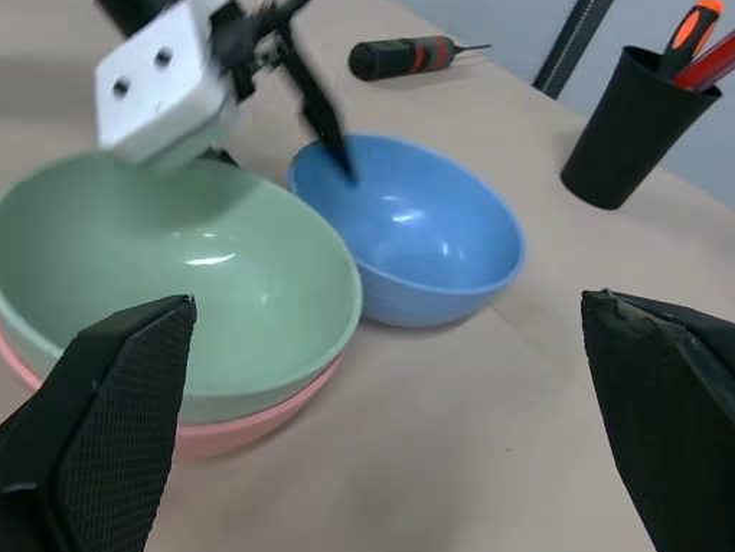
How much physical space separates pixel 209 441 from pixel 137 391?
12.3cm

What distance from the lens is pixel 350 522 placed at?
0.753ft

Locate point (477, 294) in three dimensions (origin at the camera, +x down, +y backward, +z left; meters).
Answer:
(0.009, -0.272, -0.051)

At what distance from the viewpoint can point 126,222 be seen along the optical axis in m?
0.247

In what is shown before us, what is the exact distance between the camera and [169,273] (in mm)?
261

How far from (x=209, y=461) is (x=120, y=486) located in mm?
168

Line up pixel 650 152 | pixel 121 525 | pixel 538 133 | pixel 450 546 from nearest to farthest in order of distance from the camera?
1. pixel 121 525
2. pixel 450 546
3. pixel 650 152
4. pixel 538 133

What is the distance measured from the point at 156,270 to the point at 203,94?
0.102 meters

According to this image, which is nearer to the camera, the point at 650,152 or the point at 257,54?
the point at 257,54

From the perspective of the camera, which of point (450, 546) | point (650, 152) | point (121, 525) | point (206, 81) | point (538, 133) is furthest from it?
point (538, 133)

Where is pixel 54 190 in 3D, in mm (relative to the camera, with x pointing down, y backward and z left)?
(-33, -212, 122)

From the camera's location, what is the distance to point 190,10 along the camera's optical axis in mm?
199

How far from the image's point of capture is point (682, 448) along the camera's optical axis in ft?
0.239

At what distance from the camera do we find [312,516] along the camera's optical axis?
0.226m

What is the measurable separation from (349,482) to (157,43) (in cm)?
18.8

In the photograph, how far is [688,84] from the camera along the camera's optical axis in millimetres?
425

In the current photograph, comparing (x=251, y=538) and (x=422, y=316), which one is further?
(x=422, y=316)

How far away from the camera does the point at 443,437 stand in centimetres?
27.5

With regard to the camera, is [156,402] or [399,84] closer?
[156,402]

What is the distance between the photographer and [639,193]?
56.9cm

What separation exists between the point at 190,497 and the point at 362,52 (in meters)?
0.437

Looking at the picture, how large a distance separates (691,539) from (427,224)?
29.7 centimetres

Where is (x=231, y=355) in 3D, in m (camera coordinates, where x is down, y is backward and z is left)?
(0.035, -0.251, 0.061)
